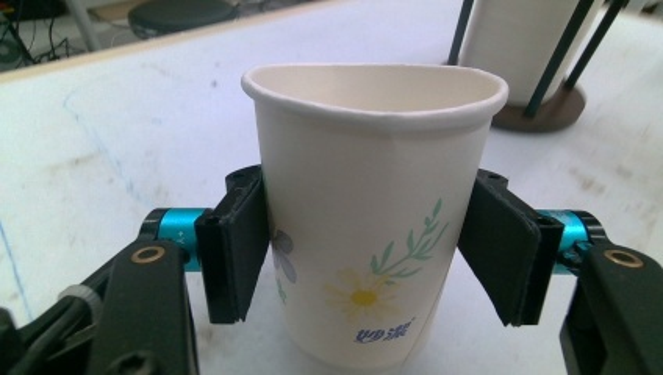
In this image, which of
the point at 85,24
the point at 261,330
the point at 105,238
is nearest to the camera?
the point at 261,330

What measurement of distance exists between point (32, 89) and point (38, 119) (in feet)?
0.147

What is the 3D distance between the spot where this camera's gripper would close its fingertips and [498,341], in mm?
76

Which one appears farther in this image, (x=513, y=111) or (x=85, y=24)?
(x=85, y=24)

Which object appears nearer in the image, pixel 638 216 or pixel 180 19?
pixel 638 216

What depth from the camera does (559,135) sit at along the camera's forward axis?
23.3cm

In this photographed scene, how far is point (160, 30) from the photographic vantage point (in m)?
0.922

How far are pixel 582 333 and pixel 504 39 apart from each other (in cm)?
20.1

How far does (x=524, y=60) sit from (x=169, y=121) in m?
0.233

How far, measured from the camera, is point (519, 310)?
7.5 centimetres

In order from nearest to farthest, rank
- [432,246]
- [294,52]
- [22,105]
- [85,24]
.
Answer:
[432,246] < [22,105] < [294,52] < [85,24]

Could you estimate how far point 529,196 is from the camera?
188 millimetres

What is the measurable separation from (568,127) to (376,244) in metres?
0.238

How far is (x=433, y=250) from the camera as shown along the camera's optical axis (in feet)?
0.264

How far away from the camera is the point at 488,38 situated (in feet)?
0.727

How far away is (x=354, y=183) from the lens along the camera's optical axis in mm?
67

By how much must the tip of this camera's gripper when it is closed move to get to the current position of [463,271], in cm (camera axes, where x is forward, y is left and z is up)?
(3.5, -4.8, -2.9)

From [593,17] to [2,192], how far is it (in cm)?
34.6

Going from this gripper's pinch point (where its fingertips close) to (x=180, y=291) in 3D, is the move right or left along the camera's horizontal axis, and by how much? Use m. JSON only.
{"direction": "left", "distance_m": 0.035}

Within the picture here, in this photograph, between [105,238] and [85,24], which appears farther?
[85,24]

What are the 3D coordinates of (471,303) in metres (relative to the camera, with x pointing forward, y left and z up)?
(0.140, -0.058, -0.048)

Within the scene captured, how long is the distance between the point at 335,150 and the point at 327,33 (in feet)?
1.046

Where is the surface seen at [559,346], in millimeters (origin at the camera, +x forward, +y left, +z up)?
(129, -87, -61)

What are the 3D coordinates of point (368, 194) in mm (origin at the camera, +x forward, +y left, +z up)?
(68, -7, -1)

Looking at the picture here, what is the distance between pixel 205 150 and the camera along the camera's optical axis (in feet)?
0.664

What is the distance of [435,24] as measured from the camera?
385 mm

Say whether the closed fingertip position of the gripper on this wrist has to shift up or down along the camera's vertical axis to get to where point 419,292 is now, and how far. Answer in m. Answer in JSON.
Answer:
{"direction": "down", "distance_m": 0.019}
